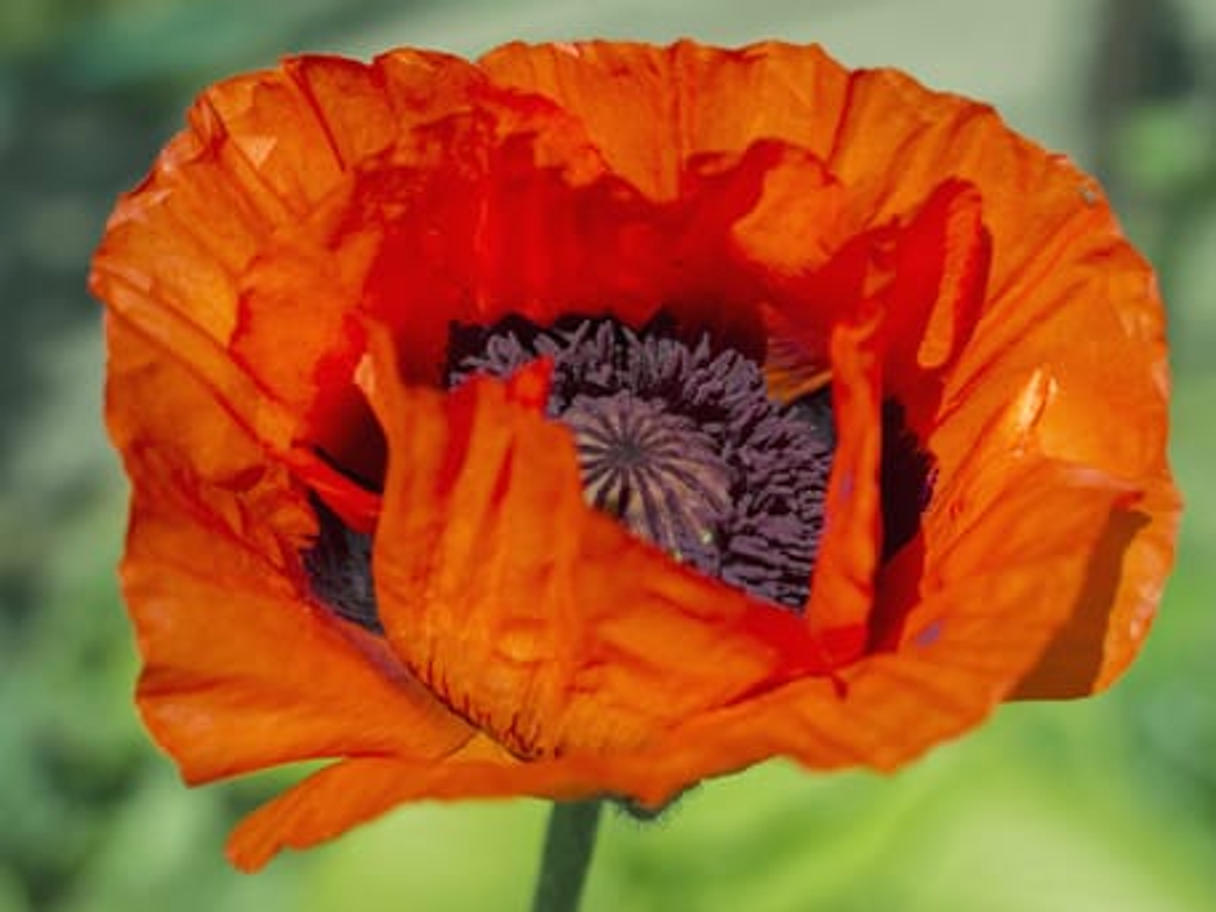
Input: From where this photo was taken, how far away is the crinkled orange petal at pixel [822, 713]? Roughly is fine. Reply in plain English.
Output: Seen from the camera, the crinkled orange petal at pixel [822, 713] lies at a depth of 0.40 m.
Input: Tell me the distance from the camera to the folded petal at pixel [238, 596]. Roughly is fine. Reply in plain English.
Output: The distance from the camera to the folded petal at pixel [238, 596] is 0.42 m.
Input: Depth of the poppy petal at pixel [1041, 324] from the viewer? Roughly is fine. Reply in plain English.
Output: Relative to the camera, the poppy petal at pixel [1041, 324] sits at a depth of 0.45 m.
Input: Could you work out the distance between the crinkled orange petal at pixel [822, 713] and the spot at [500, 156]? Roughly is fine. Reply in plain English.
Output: The vector from the crinkled orange petal at pixel [822, 713] to the spot at [500, 156] has a length of 0.09 m.
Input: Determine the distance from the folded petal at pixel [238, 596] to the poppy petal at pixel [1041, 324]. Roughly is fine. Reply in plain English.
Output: The distance separating the folded petal at pixel [238, 596] and the poppy petal at pixel [1041, 324] is roughly 0.10 m.
